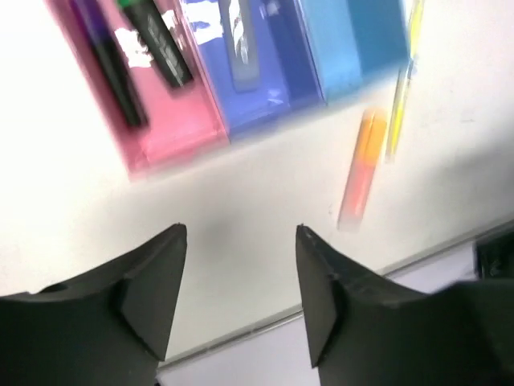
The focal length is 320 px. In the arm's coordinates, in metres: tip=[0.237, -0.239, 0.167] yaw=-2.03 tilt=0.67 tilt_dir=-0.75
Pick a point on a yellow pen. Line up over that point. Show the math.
Yellow pen: at (414, 23)
Spot straight below the gripper: (210, 173)
Gap right in the picture ≈ 0.196 m
Gap up in the picture ≈ 0.137 m
Picture right, in the arm's axes = (cos(yaw), sin(yaw)) = (cos(-2.03), sin(-2.03)) = (-0.443, -0.896)
Picture up, in the arm's axes = (-sin(yaw), cos(yaw)) = (0.896, -0.443)
Move = gap right · picture right + gap up · picture up = 0.196 · (-0.443, -0.896) + 0.137 · (0.896, -0.443) = (0.036, -0.236) m
Goal = tip + move = (0.237, -0.239) + (0.036, -0.236) = (0.273, -0.475) m
Distance to move = √(0.036² + (-0.236)²) = 0.239 m
Lined up to begin with (within 0.02 m)? 0.239 ≥ 0.02, so no
